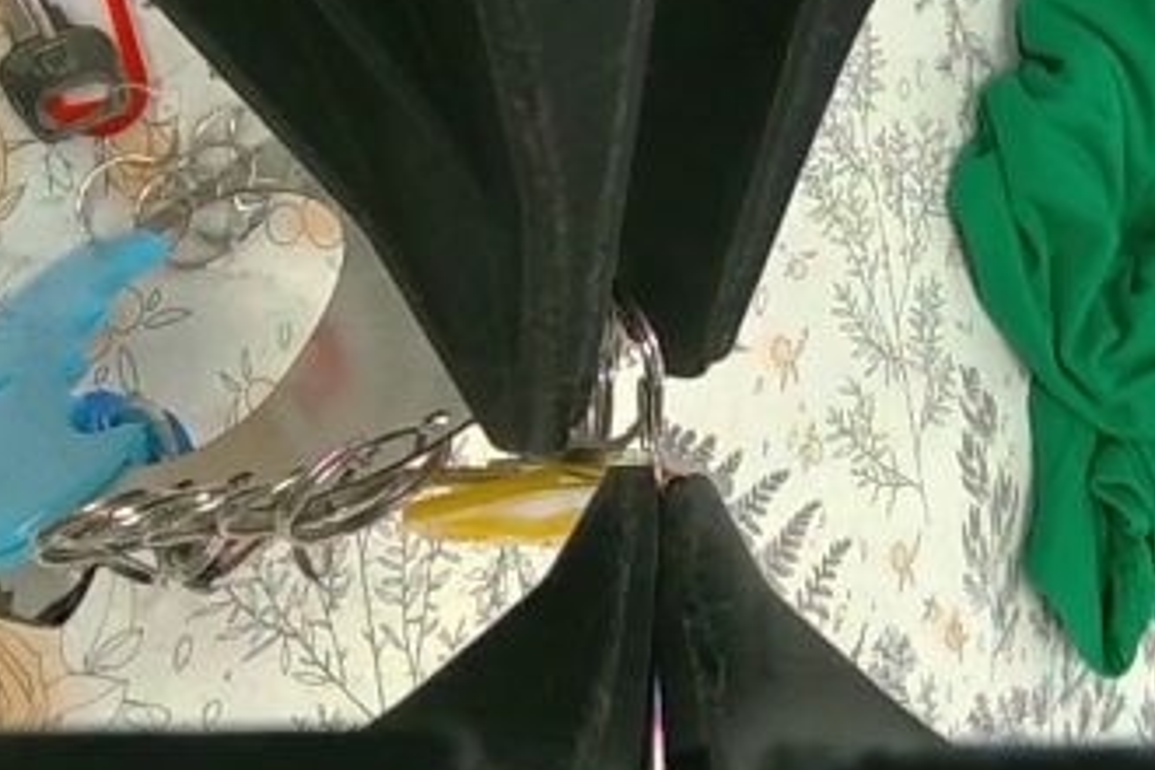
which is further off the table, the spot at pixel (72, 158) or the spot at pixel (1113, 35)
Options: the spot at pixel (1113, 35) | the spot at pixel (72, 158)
the spot at pixel (1113, 35)
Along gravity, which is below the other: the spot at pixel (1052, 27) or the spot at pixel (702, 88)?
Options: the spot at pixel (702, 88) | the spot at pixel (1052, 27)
the spot at pixel (1052, 27)
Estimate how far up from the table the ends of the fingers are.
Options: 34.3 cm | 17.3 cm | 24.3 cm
17.3 cm
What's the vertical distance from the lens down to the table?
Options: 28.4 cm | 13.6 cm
28.4 cm
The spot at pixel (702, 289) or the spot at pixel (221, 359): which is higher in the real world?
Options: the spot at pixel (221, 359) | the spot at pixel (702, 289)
the spot at pixel (702, 289)
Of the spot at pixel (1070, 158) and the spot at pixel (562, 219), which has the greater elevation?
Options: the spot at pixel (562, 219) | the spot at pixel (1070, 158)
the spot at pixel (562, 219)
